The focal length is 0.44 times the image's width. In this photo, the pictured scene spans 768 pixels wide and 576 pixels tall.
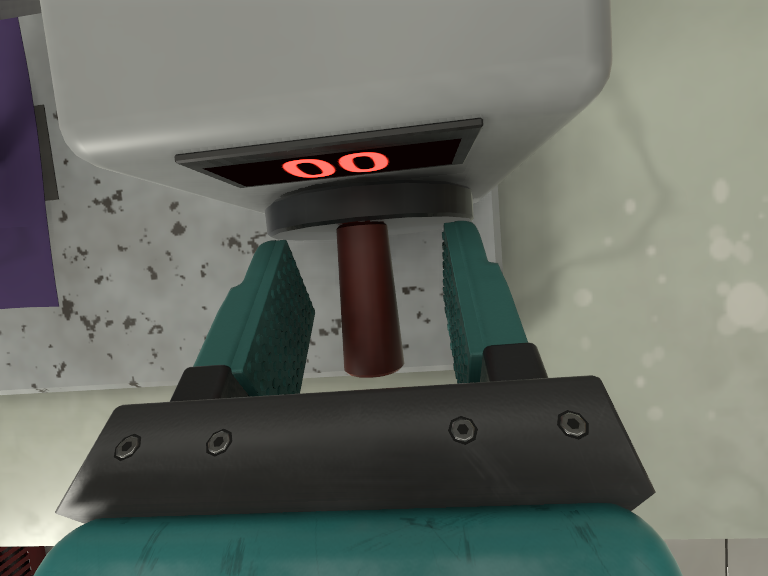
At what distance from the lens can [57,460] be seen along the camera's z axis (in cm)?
27.9

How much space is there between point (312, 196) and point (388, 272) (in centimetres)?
3.5

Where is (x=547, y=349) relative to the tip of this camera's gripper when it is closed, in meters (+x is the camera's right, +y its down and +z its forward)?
(0.114, 0.047, 0.107)

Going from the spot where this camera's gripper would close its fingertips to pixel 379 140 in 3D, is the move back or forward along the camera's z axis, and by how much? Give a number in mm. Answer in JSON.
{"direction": "back", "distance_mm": 55}

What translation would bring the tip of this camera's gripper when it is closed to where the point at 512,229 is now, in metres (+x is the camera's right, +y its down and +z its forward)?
(0.089, -0.033, 0.102)

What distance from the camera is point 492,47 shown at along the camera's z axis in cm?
6.7

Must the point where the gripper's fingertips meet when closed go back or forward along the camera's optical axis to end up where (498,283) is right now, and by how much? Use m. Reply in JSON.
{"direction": "back", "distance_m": 0.039}

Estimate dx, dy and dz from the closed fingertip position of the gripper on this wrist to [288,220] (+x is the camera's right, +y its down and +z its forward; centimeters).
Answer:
(-2.9, -1.8, -0.7)

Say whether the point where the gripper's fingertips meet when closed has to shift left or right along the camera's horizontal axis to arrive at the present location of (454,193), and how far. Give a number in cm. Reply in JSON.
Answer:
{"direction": "right", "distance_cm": 2.9}

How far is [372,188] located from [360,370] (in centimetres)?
6.0

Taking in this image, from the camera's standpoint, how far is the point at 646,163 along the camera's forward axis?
22.2 centimetres

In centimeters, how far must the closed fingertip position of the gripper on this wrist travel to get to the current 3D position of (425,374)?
13.7

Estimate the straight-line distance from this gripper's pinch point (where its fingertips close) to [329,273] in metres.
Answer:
0.10

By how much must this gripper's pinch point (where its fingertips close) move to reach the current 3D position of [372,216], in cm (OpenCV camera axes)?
(0.1, -1.7, -1.7)

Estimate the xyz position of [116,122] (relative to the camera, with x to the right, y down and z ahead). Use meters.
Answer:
(-0.056, -0.035, 0.075)

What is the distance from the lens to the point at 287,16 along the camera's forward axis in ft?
0.23

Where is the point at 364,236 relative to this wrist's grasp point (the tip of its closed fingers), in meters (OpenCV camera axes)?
(-0.002, -0.011, -0.015)

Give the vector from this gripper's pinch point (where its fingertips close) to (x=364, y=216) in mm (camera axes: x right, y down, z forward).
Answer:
(-2, -17, -18)

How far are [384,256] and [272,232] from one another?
1.85 inches

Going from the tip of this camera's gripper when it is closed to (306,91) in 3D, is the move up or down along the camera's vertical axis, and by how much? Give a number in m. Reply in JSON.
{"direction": "up", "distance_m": 0.033}
